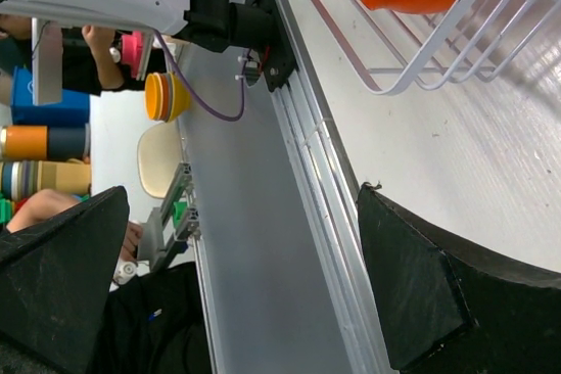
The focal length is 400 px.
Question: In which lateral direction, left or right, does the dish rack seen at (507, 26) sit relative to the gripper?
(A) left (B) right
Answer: B

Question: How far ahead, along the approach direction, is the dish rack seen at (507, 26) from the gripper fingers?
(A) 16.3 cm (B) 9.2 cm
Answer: A

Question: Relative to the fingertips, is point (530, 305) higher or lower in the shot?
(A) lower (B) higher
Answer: A

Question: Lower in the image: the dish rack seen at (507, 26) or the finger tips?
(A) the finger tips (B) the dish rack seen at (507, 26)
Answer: A

